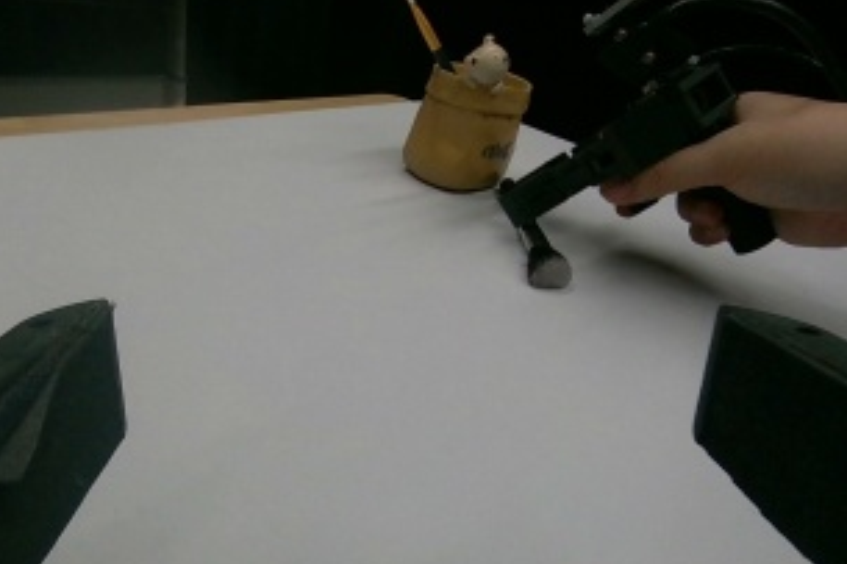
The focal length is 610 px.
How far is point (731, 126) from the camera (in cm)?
32.4
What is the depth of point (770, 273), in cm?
42.5
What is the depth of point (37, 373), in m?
0.070
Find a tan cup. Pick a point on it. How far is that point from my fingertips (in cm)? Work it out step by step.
Where the fingertips would meet: pixel (399, 335), depth: about 11.4 cm
Tan cup: pixel (459, 145), depth: about 42.6 cm
Forward = object depth - fingertip depth = 42.6 - 11.4 = 31.2 cm
Right of the fingertips: about 6.9 cm
Down from the fingertips: about -11.3 cm
Total distance = sqrt(forward^2 + right^2 + down^2) = sqrt(31.2^2 + 6.9^2 + (-11.3)^2) = 33.9 cm
